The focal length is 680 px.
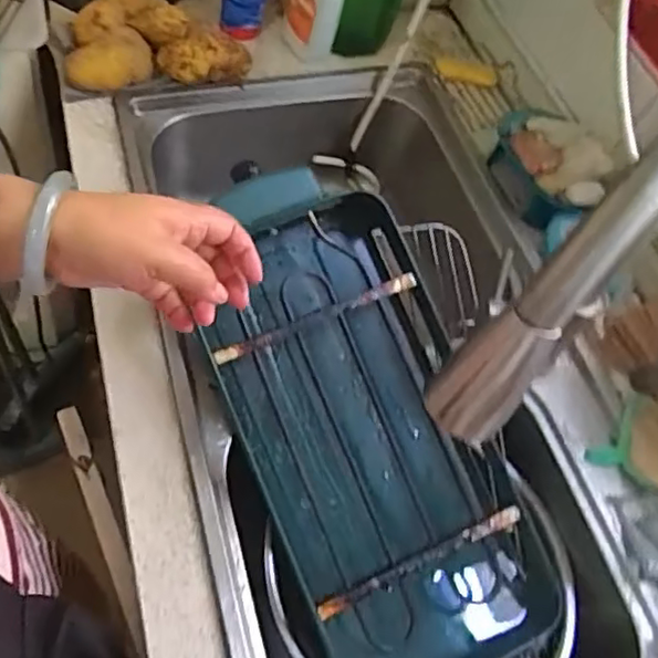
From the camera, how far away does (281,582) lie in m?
0.651

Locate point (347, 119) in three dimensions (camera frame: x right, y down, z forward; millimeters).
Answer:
(14, -292, 936)

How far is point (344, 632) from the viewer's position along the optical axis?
0.654 metres

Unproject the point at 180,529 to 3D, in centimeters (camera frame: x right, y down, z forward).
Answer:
(-13.4, 16.8, 58.1)

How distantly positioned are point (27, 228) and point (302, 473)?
0.388m

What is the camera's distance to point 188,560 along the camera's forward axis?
0.574 meters

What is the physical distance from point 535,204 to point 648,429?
0.280 meters

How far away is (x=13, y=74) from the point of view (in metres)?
0.750

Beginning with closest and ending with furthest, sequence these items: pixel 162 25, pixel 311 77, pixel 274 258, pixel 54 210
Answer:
pixel 54 210, pixel 274 258, pixel 162 25, pixel 311 77

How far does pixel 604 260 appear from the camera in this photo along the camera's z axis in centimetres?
39.5

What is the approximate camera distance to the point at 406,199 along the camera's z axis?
3.137 feet

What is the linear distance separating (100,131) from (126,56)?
10.0 cm

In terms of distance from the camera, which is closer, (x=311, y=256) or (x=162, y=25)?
(x=311, y=256)

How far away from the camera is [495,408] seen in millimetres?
450

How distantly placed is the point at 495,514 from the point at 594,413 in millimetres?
152

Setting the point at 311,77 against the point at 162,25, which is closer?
the point at 162,25

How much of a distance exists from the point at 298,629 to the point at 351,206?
1.303ft

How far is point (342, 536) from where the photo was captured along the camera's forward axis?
0.675 m

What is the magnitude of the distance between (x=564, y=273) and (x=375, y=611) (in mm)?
386

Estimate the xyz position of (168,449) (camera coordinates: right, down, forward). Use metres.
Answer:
(-0.153, 0.107, 0.612)

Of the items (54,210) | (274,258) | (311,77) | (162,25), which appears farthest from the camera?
(311,77)

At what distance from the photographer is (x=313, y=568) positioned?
0.660 metres
